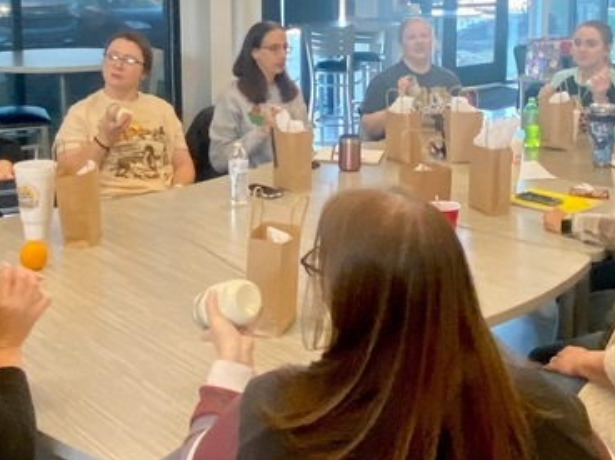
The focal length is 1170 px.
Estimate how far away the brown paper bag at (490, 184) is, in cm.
303.3
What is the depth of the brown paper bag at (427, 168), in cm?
300.8
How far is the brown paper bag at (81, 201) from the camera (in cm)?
268.8
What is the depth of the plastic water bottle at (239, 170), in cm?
321.1
